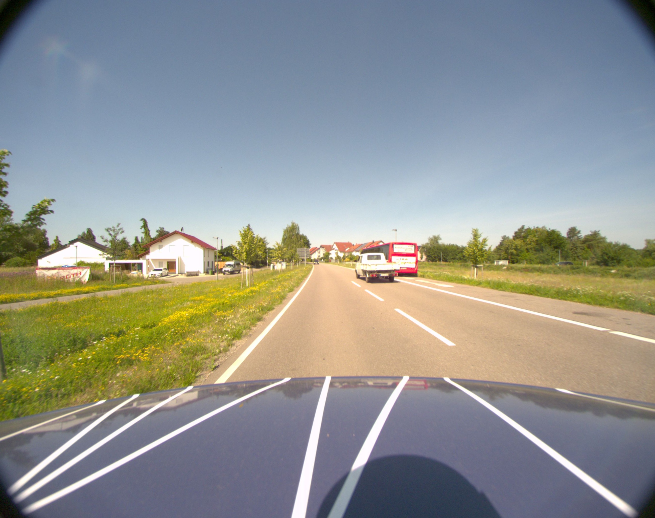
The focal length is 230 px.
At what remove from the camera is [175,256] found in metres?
42.8

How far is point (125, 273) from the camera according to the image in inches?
1025

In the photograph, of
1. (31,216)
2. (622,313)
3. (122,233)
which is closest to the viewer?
(31,216)

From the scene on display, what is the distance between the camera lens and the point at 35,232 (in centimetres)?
389

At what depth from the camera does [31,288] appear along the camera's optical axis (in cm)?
1743

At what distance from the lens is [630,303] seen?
23.1ft

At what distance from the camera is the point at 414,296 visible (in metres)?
10.2

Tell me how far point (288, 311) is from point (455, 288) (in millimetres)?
9807

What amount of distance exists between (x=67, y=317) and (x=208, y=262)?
1702 inches

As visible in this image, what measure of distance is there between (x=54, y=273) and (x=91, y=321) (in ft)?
65.5

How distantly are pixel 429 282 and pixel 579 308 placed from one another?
28.5 feet

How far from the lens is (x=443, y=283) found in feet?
51.0

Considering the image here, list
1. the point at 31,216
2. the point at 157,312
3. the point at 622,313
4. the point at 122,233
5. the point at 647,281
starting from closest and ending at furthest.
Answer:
the point at 31,216 < the point at 622,313 < the point at 157,312 < the point at 122,233 < the point at 647,281

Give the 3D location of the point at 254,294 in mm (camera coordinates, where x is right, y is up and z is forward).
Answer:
(-3494, -1521, 10826)

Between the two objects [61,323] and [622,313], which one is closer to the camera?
[622,313]

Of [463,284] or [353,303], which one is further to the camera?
[463,284]

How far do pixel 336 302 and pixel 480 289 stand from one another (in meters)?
8.39

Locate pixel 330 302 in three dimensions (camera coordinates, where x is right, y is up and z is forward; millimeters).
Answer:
(54, -1608, 8979)

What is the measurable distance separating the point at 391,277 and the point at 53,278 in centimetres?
2801

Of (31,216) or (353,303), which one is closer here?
(31,216)

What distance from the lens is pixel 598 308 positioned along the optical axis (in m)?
7.61

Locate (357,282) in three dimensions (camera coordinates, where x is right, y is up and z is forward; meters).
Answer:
(2.06, -1.46, 16.37)

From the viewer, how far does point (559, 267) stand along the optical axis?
166 feet
